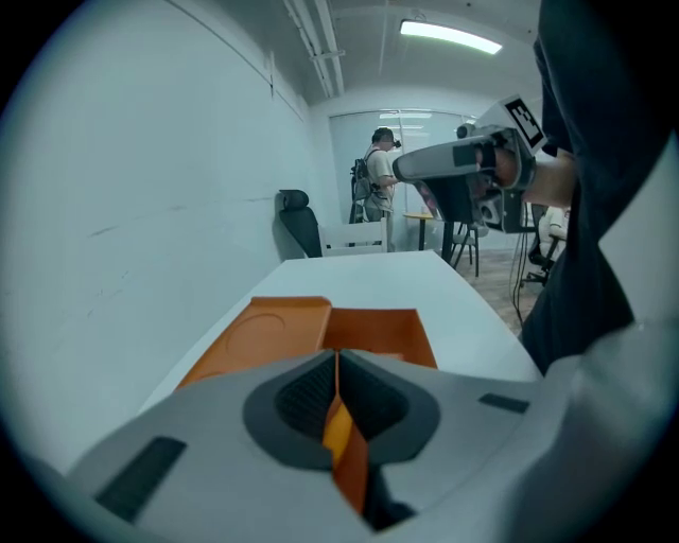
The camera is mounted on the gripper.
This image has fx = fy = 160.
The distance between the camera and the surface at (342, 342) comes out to 244 mm.
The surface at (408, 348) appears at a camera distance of 215 mm.
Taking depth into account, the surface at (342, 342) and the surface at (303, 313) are 81 mm apart.
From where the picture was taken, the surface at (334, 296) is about 380 mm away.
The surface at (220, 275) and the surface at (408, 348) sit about 722 mm from each other.
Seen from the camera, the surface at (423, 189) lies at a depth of 170 mm.
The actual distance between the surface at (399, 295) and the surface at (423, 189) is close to 237 mm.
